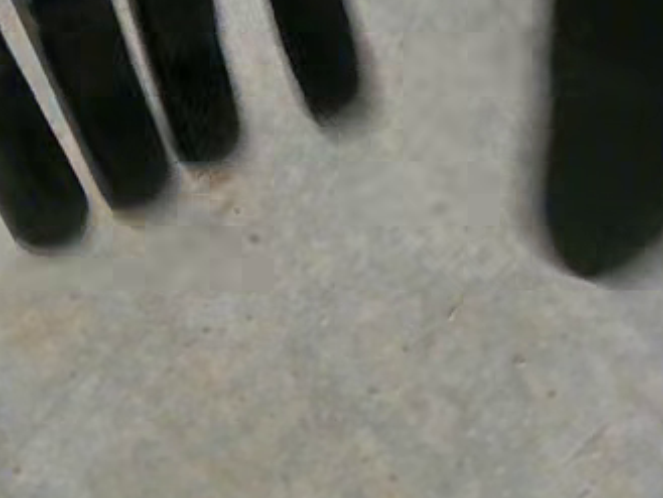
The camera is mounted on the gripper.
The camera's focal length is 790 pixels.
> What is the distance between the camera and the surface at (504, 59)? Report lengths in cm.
55.5 cm
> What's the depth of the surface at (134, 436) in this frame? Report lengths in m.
0.477 m
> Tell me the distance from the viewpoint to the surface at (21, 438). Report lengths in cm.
47.0 cm
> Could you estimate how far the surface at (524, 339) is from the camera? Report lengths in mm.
515 mm
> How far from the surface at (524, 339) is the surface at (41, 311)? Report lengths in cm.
30.8 cm
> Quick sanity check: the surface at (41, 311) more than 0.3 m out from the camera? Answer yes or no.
Yes
